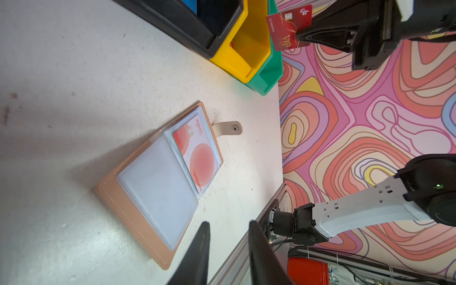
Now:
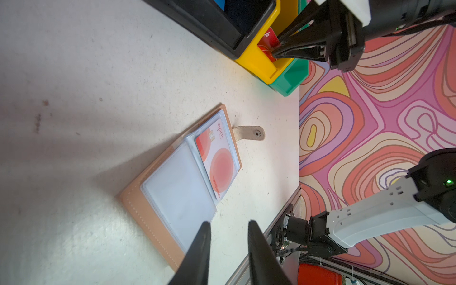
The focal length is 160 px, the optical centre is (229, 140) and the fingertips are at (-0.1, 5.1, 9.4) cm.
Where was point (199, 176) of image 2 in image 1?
[178, 170]
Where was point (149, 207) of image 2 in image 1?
[126, 198]
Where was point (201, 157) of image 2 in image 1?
[180, 151]
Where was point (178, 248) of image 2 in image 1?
[160, 239]
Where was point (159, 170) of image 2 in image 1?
[136, 162]
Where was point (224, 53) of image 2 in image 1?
[198, 52]
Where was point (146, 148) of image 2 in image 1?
[123, 143]
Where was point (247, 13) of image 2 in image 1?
[217, 15]
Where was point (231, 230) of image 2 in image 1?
[216, 224]
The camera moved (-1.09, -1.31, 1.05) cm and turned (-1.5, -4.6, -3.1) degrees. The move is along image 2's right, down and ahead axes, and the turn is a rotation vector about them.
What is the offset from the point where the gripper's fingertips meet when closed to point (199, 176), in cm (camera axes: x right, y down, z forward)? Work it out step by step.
Match in image 1: (178, 170)
Lens distortion: small
Corrected for the turn = (178, 170) rotated by (1.5, 4.6, 3.1) degrees = (191, 163)
Disparity in y = 163 - 176 = -13 px
Pixels from centre = 163 - 140 = 23 px
Depth = (focal length * move down - pixels from centre * move ahead) / disparity = (160 * (-1.31) - 23 * 1.05) / (-13) = (-209.6 - 24.15) / (-13) = -233.75 / (-13) = 18.0 cm
Right of the camera ≈ -3.4 cm
Down from the camera ≈ 3.9 cm
Offset = (right, down, depth) - fingertips = (-3.4, 3.9, 18.0) - (-0.1, 5.1, 9.4) = (-3.3, -1.2, 8.6) cm
Between the fingers? no
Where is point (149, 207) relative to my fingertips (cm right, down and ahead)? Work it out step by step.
Match in image 1: (126, 198)
Lens distortion: small
Corrected for the turn = (126, 198) rotated by (1.5, 4.6, 3.1) degrees = (141, 186)
Disparity in y = 186 - 207 = -21 px
Pixels from centre = 186 - 140 = 46 px
Depth = (focal length * move down - pixels from centre * move ahead) / disparity = (160 * (-1.31) - 46 * 1.05) / (-21) = (-209.6 - 48.3) / (-21) = -257.9 / (-21) = 12.3 cm
Right of the camera ≈ -6.2 cm
Down from the camera ≈ 4.9 cm
Offset = (right, down, depth) - fingertips = (-6.2, 4.9, 12.3) - (-0.1, 5.1, 9.4) = (-6.1, -0.2, 2.9) cm
Between the fingers? no
